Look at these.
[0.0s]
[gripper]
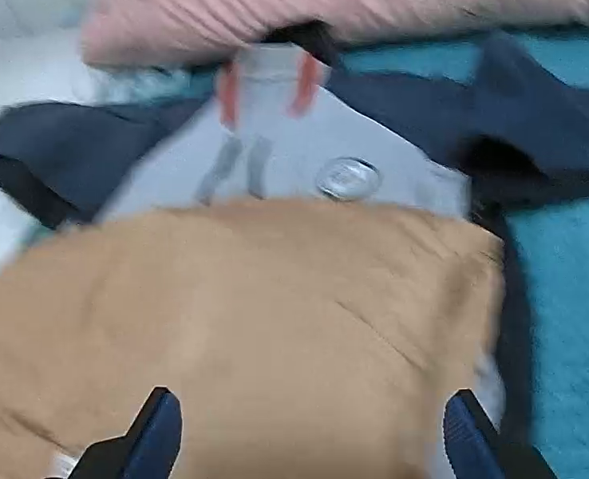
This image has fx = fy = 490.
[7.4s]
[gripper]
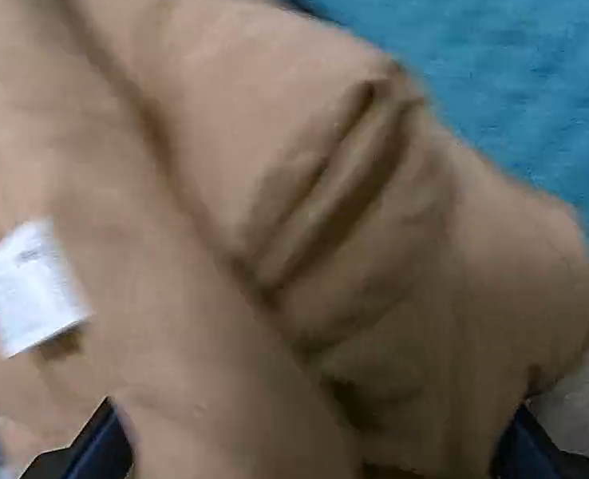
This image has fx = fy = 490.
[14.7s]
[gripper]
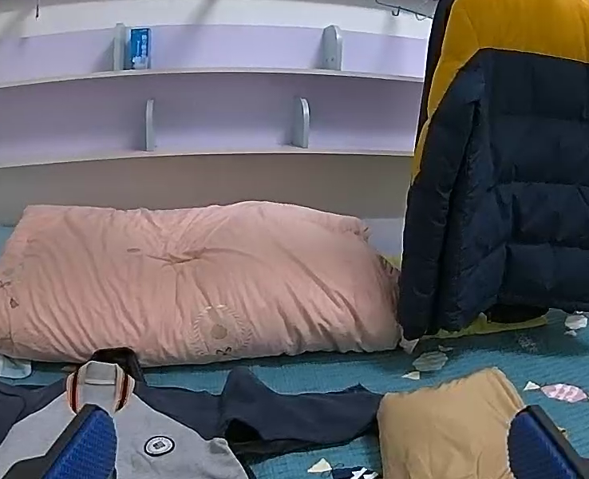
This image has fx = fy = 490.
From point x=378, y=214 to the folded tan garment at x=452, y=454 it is 1100 mm.
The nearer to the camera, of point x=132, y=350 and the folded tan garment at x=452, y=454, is the folded tan garment at x=452, y=454.
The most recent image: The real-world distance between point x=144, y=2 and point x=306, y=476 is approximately 1371 mm.
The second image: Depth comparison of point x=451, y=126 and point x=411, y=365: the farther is point x=451, y=126.
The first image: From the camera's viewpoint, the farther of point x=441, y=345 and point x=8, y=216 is point x=8, y=216.
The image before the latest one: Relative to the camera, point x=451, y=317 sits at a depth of 93 mm.
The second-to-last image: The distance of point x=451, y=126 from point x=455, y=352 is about 112 mm.
